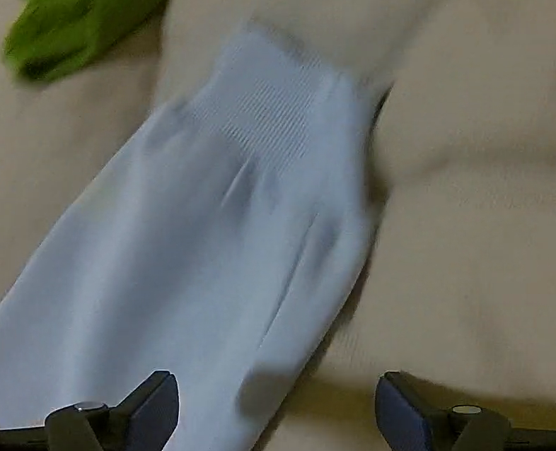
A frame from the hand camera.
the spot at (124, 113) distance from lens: 30.4 cm.
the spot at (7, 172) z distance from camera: 30.8 cm.
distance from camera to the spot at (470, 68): 15.3 cm.
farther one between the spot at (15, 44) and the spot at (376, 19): The spot at (15, 44).
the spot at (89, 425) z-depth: 8.4 cm.
